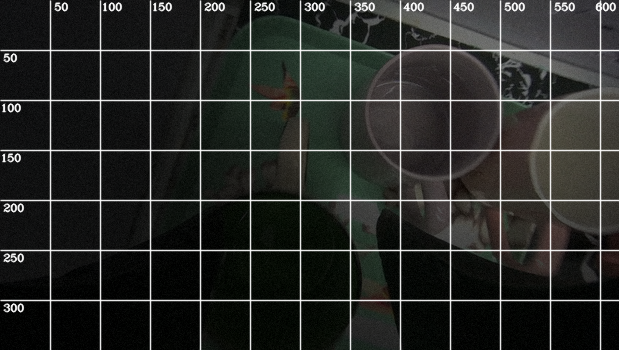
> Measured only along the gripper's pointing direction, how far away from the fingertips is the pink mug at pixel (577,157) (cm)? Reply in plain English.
4.8 centimetres forward.
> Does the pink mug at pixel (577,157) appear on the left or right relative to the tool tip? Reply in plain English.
For the pink mug at pixel (577,157), it's right.
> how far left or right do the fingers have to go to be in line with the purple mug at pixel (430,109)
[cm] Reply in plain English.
About 11.5 centimetres right, I think.
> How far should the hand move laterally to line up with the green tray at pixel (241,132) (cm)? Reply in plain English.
Estimate: 5.5 centimetres left.
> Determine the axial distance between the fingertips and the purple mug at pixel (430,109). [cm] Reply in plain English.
It's 14.4 centimetres.
